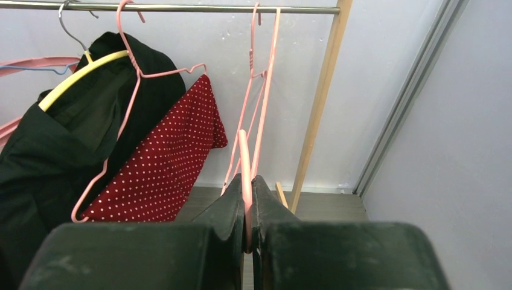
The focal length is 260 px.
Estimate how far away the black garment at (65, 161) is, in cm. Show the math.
Real size ≈ 12.8 cm
Opposite edges: (20, 122), (99, 190)
Size in pixels = √((99 - 20)² + (190 - 122)²) = 104 px
Depth = focal length × real size / size in pixels = 260 × 12.8 / 104 = 32.0 cm
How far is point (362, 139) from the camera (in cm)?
75.7
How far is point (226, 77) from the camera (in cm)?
63.2
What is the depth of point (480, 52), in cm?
46.7
